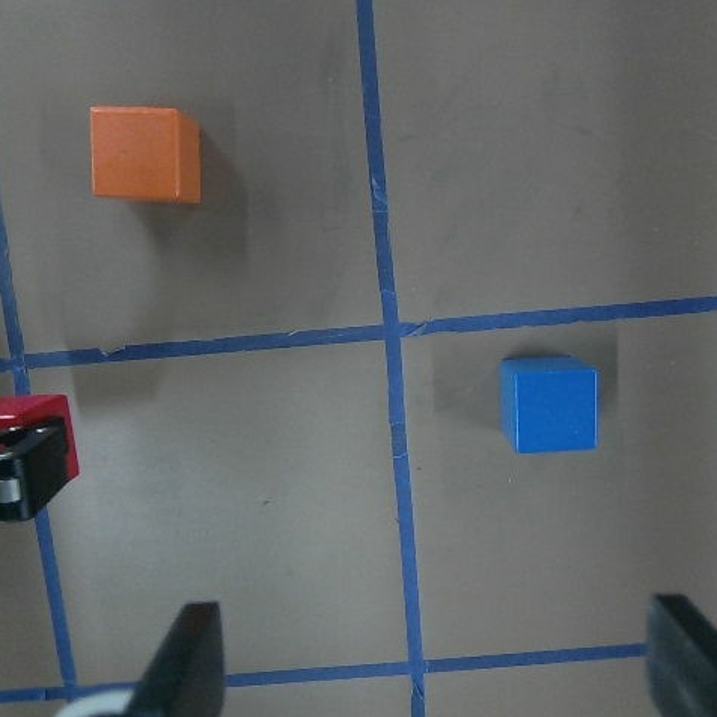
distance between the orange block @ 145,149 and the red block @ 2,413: 16.1 centimeters.
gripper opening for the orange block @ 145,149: 6.1 centimeters.
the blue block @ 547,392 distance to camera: 41.1 centimeters.
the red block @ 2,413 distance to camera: 36.2 centimeters.
